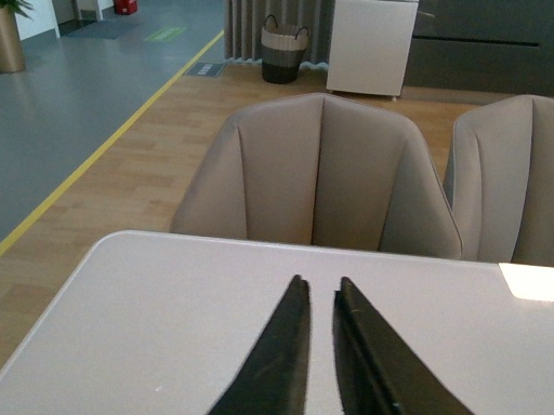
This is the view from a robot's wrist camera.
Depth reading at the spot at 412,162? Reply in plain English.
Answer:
Estimated at 0.710 m.
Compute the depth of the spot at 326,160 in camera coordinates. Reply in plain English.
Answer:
The depth is 0.746 m.
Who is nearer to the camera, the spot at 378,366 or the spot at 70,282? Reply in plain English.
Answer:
The spot at 378,366.
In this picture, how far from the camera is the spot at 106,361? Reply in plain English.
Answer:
0.507 m or so.
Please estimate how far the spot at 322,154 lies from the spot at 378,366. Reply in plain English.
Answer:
I get 0.688 m.
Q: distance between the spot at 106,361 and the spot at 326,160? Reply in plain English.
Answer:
Close to 0.454 m.
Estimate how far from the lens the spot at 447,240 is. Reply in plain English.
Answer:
I'd say 0.713 m.
